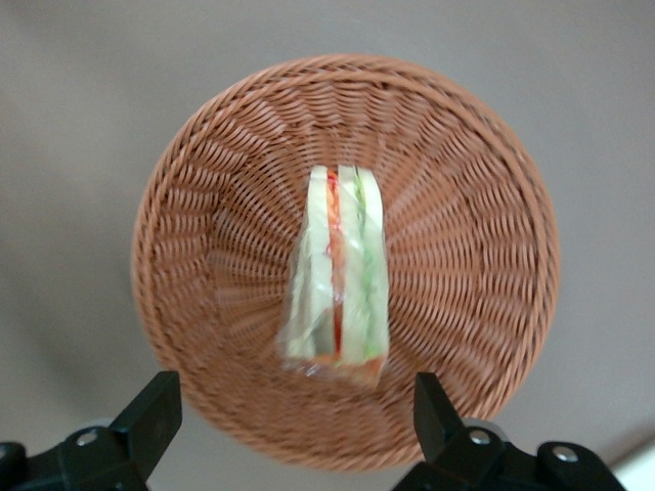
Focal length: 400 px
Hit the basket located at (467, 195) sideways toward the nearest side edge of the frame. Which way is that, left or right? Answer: right
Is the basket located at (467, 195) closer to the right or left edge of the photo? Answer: right
